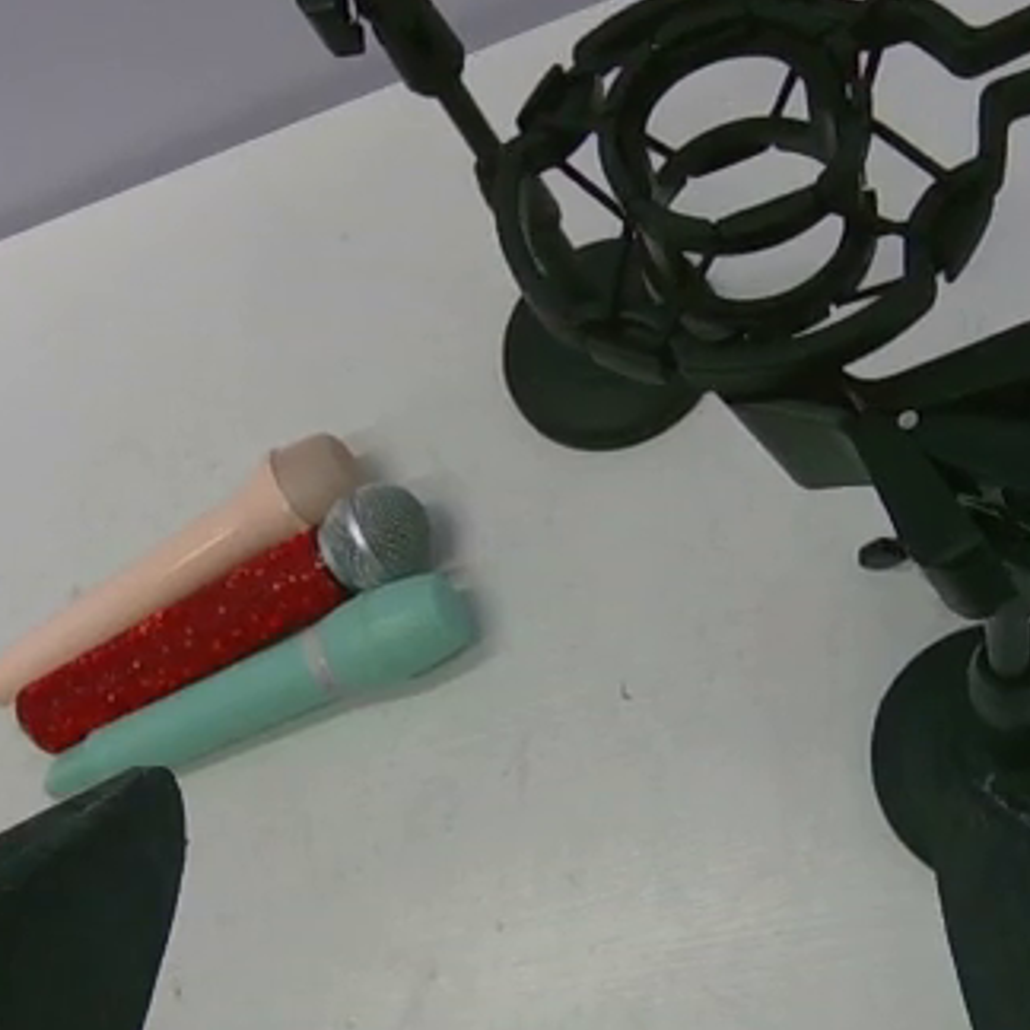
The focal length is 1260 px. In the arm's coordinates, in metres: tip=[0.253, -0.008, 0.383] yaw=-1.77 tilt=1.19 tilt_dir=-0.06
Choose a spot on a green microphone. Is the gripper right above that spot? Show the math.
Green microphone: at (379, 640)
Spot straight below the gripper: (884, 954)
Error right in the image ≈ -0.208 m
Error up in the image ≈ 0.137 m
Image right, in the arm's axes = (cos(yaw), sin(yaw)) = (cos(-1.77), sin(-1.77)) = (-0.198, -0.980)
Image up, in the arm's axes = (-sin(yaw), cos(yaw)) = (0.980, -0.198)
Move = error right · image right + error up · image up = -0.208 · (-0.198, -0.980) + 0.137 · (0.980, -0.198) = (0.175, 0.177) m
Target = tip + move = (0.253, -0.008) + (0.175, 0.177) = (0.428, 0.169) m
Length of the move = √(0.175² + 0.177²) = 0.249 m
Lined up (within 0.02 m)? 0.249 ≥ 0.02, so no
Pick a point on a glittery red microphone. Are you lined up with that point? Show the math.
Glittery red microphone: at (373, 542)
Spot straight below the gripper: (884, 954)
Error right in the image ≈ -0.212 m
Error up in the image ≈ 0.184 m
Image right, in the arm's axes = (cos(yaw), sin(yaw)) = (cos(-1.77), sin(-1.77)) = (-0.198, -0.980)
Image up, in the arm's axes = (-sin(yaw), cos(yaw)) = (0.980, -0.198)
Move = error right · image right + error up · image up = -0.212 · (-0.198, -0.980) + 0.184 · (0.980, -0.198) = (0.222, 0.171) m
Target = tip + move = (0.253, -0.008) + (0.222, 0.171) = (0.475, 0.163) m
Length of the move = √(0.222² + 0.171²) = 0.280 m
Lined up (within 0.02 m)? 0.280 ≥ 0.02, so no
